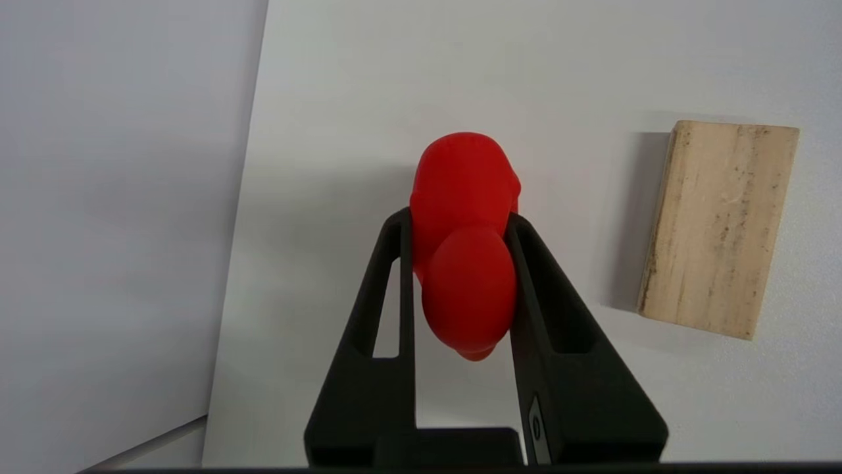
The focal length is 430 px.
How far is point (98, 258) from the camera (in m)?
0.161
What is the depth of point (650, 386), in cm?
14.4
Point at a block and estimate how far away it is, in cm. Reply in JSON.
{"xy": [718, 228], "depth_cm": 12.4}
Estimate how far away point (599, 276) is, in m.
0.150
